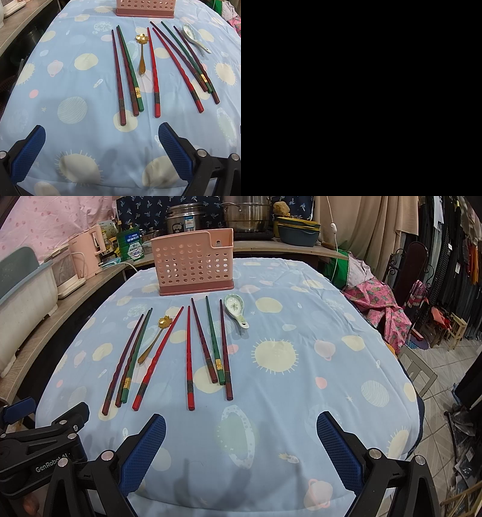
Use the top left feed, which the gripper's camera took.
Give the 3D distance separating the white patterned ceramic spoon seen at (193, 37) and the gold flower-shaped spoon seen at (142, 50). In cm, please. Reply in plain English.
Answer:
It comes to 16.0 cm.
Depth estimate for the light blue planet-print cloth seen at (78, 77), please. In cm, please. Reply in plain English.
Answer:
That's 23.3 cm.
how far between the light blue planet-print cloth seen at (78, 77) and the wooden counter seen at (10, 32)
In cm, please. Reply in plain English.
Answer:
Somewhere around 29.0 cm.
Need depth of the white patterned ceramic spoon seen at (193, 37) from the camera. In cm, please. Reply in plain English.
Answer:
The camera is 29.7 cm from the white patterned ceramic spoon seen at (193, 37).
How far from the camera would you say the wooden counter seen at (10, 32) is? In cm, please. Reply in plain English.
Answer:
Close to 27.6 cm.
